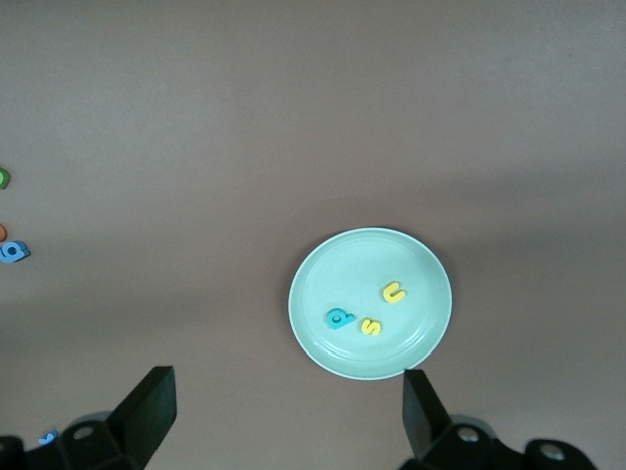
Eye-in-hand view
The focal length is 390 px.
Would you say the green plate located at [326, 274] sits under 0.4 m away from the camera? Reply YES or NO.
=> NO
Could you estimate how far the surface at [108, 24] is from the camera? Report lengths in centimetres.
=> 42.3 cm
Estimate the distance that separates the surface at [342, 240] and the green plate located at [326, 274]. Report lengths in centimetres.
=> 5.0 cm
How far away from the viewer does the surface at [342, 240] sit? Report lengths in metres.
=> 0.461 m
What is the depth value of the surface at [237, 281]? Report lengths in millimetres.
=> 490 mm
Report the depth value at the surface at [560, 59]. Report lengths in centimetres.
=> 41.7 cm
